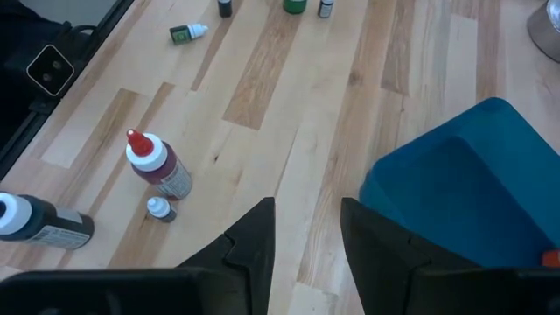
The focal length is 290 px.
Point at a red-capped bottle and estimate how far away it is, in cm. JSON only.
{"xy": [158, 166], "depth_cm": 22.4}
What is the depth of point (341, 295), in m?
0.28
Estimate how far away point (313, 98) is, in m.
0.36
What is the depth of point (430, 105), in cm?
37.4
